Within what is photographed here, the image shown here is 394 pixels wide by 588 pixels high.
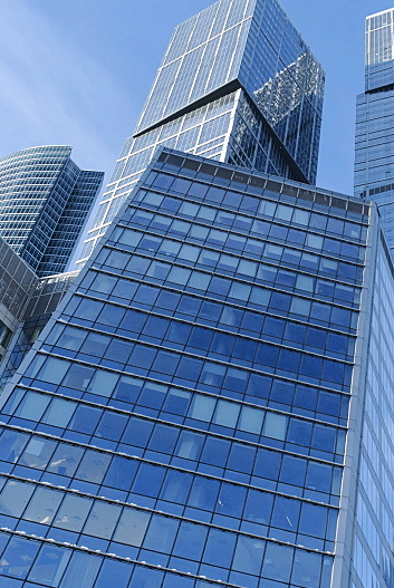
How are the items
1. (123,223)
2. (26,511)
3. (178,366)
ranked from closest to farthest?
(26,511) → (178,366) → (123,223)

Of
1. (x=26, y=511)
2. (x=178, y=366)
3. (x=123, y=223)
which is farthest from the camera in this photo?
(x=123, y=223)

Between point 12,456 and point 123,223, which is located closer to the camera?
point 12,456

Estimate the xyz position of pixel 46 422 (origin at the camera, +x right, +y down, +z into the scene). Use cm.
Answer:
(-918, 782, 5288)

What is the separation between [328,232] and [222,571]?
3604 centimetres

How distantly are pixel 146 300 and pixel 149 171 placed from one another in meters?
18.6

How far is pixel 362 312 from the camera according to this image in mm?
67025

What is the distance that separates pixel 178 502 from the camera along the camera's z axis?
1956 inches

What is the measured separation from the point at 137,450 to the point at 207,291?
16.5 metres

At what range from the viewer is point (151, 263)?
66509 mm

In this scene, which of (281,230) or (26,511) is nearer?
(26,511)

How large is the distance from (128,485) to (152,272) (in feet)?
66.4

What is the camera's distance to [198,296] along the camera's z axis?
6406cm

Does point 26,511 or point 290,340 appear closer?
point 26,511

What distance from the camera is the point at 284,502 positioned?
51392mm

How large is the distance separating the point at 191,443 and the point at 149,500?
512 cm

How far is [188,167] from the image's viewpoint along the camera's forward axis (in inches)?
3104

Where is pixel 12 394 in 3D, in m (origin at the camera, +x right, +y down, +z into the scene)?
(-11.57, 6.30, 54.47)

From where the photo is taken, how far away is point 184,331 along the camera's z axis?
6076 centimetres

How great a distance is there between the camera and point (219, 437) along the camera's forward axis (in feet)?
177

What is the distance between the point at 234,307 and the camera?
209 ft

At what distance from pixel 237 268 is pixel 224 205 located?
901 cm

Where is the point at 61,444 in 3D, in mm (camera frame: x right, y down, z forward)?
(-8018, 8945, 51562)
